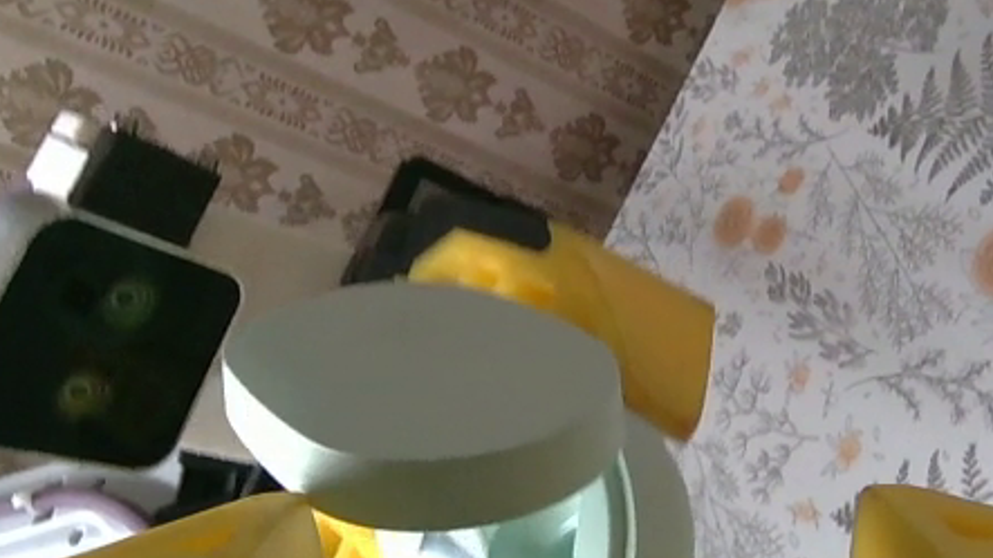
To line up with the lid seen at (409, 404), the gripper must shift left.
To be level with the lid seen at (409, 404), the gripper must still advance 0.3 in.
